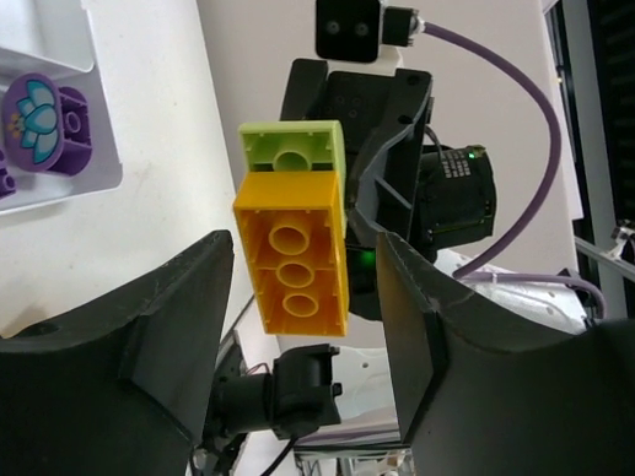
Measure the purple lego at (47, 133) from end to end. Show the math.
Real size ≈ 5.8 cm
Endpoints: (47, 77), (47, 171)
Size in the image = 171 - 77 = 94 px
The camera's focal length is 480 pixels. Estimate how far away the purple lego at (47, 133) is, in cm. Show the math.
Depth = focal length × real size / size in the image = 480 × 5.8 / 94 = 29.6 cm
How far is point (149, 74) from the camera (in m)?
0.534
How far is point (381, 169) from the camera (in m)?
0.238
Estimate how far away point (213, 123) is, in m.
0.729
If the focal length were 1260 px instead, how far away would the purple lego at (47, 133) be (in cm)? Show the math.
Depth = focal length × real size / size in the image = 1260 × 5.8 / 94 = 77.7 cm
